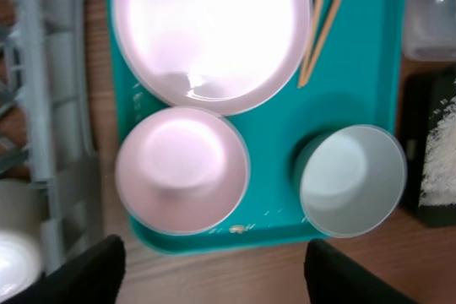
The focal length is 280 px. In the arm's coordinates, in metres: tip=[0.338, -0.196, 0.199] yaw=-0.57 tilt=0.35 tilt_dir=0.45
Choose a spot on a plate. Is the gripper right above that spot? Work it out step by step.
Plate: at (211, 46)
Spot straight below the gripper: (178, 155)
Gap right in the image ≈ 0.033 m
Gap up in the image ≈ 0.111 m
Image right, in the arm's axes = (cos(yaw), sin(yaw)) = (cos(-0.57), sin(-0.57)) = (0.842, -0.540)
Image up, in the arm's axes = (-sin(yaw), cos(yaw)) = (0.540, 0.842)
Move = gap right × image right + gap up × image up = 0.033 × (0.842, -0.540) + 0.111 × (0.540, 0.842) = (0.088, 0.076) m
Target = tip + move = (0.338, -0.196) + (0.088, 0.076) = (0.426, -0.120) m
Distance to move = √(0.088² + 0.076²) = 0.116 m
Lined up (within 0.02 m)? 0.116 ≥ 0.02, so no
